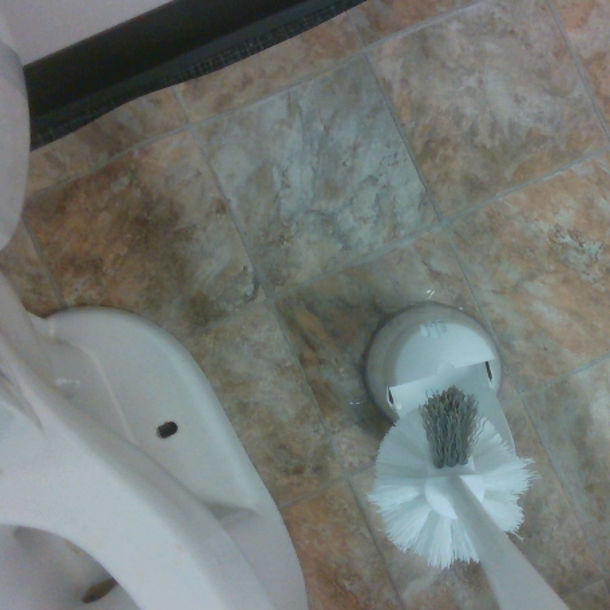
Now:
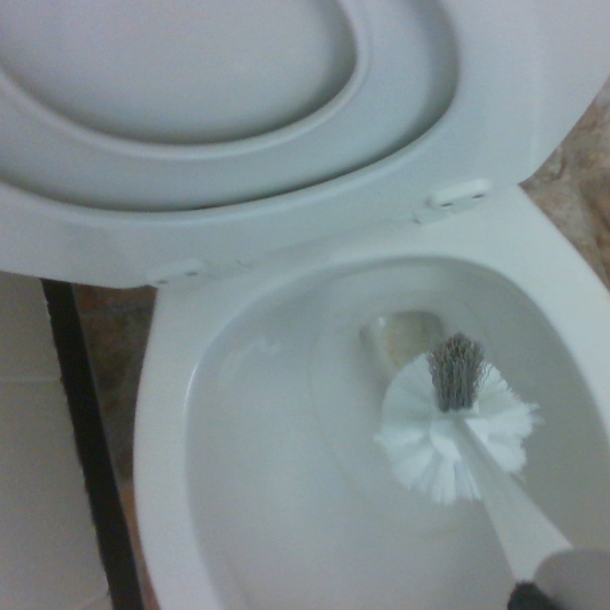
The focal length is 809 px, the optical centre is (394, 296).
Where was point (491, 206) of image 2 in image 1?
[41, 469]
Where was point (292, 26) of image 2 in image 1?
out of view
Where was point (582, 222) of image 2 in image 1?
[283, 342]
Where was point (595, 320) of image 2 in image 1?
[169, 585]
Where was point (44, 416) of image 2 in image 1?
out of view
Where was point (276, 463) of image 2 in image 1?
out of view
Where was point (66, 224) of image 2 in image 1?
out of view
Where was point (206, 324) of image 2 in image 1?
out of view
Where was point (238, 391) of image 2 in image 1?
out of view
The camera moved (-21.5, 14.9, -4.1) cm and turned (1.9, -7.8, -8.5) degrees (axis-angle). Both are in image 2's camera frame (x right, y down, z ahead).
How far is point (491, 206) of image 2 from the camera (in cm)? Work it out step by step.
In image 1: (41, 469)
Lens distortion: small
Corrected for the turn = (41, 469) rotated by (-1.9, 7.8, 8.5) degrees = (141, 444)
Parallax in x = 141 - 491 = -350 px
Pixels from centre = 141 - 394 = -253 px
Depth = (focal length * move right - pixels from centre * move ahead) / parallax = (809 * (-21.5) - (-253) * (-4.1)) / (-350) = (-17393.5 - 1037.3) / (-350) = -18430.8 / (-350) = 52.7 cm
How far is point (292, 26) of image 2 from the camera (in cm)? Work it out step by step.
In image 1: out of view, so can't triangulate
Depth ~ 33.0 cm
